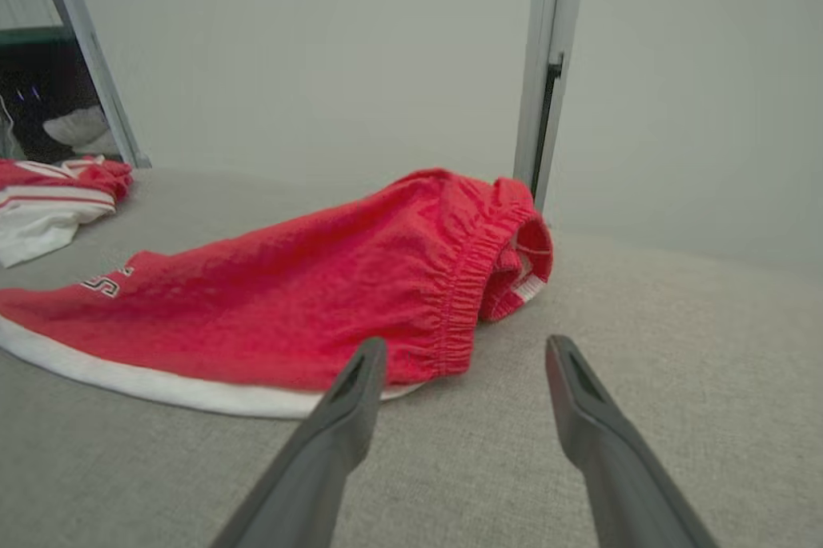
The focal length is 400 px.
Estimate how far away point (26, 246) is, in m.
0.305
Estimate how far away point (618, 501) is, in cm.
6.5
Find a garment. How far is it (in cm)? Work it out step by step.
Position in the image: (222, 327)
Edges: (71, 378), (550, 243)
Apparent span = √((550 - 71)² + (378 - 243)²) = 498 px
Physical span ≈ 28.5 cm
Depth = focal length × physical span / apparent span = 400 × 28.5 / 498 = 22.9 cm
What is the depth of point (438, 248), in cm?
20.0
